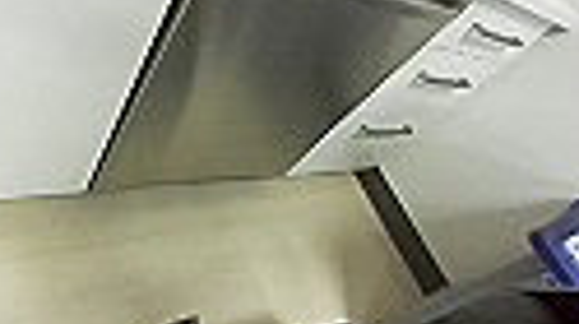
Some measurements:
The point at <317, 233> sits 56 in from the camera.
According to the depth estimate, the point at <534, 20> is 43 in from the camera.
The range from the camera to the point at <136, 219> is 42 in.
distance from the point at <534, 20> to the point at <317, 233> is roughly 34 in
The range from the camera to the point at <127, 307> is 37 in.
